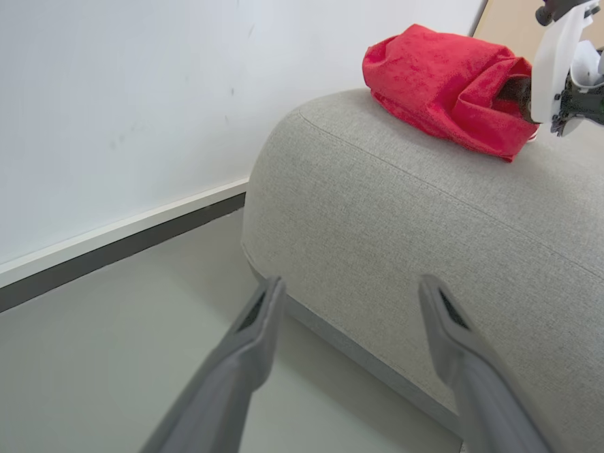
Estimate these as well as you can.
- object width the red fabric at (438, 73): 10.2 cm
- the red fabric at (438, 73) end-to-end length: 18.3 cm
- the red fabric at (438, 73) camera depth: 32.8 cm
